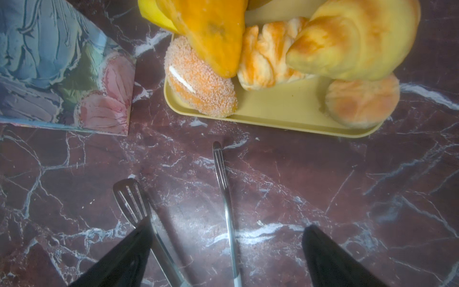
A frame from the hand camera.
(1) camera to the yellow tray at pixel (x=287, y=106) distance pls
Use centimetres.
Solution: 20.6 centimeters
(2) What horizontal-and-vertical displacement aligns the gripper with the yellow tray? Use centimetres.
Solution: 7.7 centimeters to the right and 3.4 centimeters up
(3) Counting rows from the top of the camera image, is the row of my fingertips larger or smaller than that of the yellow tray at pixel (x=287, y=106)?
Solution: larger
